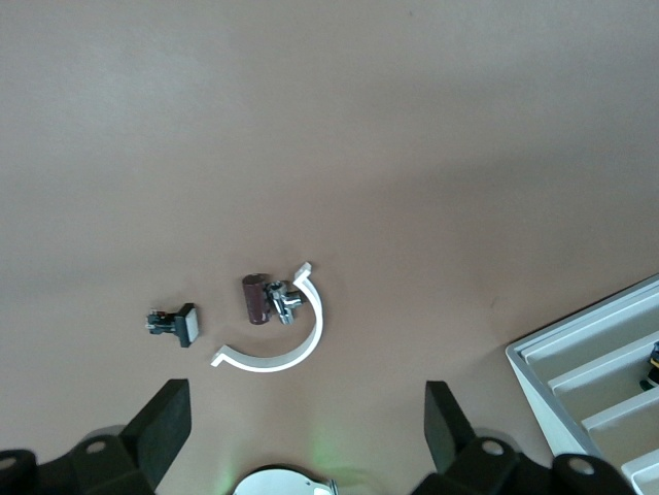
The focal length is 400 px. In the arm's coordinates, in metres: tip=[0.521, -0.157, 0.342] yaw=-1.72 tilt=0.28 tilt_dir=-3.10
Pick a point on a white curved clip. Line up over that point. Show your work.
White curved clip: pixel (250, 363)
Going straight down, the gripper lands at: (307, 201)
Error right in the picture ≈ -0.090 m
Error up in the picture ≈ -0.229 m
Picture right, in the arm's axes = (cos(yaw), sin(yaw)) = (cos(-1.72), sin(-1.72)) = (-0.149, -0.989)
Picture up, in the arm's axes = (-sin(yaw), cos(yaw)) = (0.989, -0.149)
Move = error right × picture right + error up × picture up = -0.090 × (-0.149, -0.989) + (-0.229) × (0.989, -0.149) = (-0.213, 0.123) m
Target = tip + move = (0.521, -0.157) + (-0.213, 0.123) = (0.308, -0.034) m
Length of the move = √((-0.213)² + 0.123²) = 0.246 m
Already lined up (within 0.02 m)? 0.246 ≥ 0.02, so no
